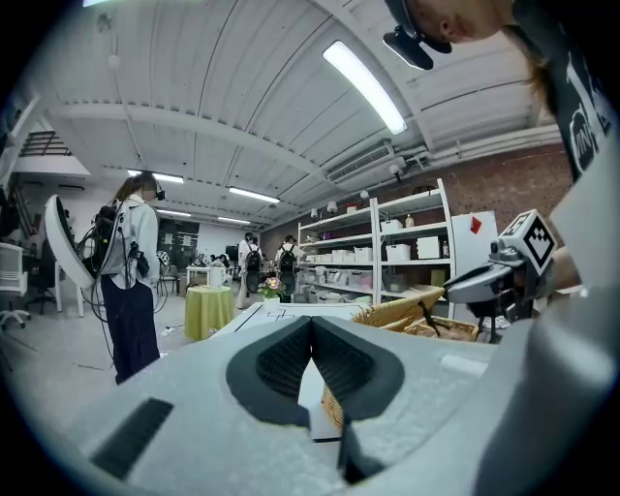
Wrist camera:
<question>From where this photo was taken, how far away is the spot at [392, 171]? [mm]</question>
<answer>1985 millimeters.</answer>
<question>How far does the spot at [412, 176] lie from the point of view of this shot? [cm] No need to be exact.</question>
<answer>225 centimeters.</answer>
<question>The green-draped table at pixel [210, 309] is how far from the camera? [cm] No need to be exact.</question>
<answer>130 centimeters.</answer>
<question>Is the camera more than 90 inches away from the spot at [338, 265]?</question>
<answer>Yes.</answer>
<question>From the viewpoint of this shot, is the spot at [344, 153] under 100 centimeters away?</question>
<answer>No.</answer>
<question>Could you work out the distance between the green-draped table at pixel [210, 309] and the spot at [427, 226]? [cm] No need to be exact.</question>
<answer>270 centimeters.</answer>
